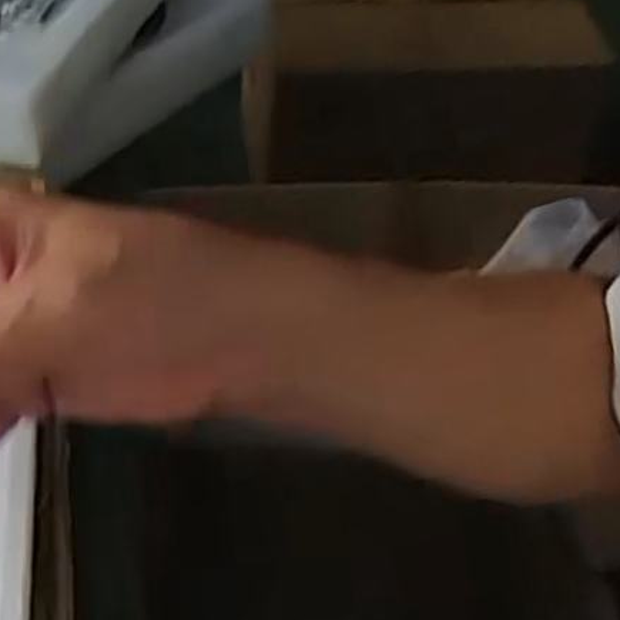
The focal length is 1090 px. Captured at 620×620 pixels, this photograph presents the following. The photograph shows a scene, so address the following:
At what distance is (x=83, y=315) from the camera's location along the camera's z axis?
0.291 meters

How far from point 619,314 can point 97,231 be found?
0.241 meters

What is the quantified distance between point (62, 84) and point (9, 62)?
0.030m

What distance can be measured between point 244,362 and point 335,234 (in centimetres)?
85.9

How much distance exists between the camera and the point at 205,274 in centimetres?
31.5

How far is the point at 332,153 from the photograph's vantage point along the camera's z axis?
1.751 metres

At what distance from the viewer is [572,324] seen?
1.526 feet

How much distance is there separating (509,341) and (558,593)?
12.04 inches

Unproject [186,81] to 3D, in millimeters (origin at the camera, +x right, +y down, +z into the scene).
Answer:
(-78, -144, 678)

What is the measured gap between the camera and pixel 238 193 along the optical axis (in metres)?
1.195

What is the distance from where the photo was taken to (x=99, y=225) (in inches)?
12.26

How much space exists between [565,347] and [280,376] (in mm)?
154

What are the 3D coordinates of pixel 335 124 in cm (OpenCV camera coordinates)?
(3.8, -28.8, 169.4)

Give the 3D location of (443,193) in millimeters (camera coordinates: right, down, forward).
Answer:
(146, -131, 1228)

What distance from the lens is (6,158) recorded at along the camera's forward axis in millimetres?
557

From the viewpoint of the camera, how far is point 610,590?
0.699 metres

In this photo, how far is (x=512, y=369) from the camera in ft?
1.482

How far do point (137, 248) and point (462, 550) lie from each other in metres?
0.448

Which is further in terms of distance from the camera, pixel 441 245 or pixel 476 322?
pixel 441 245
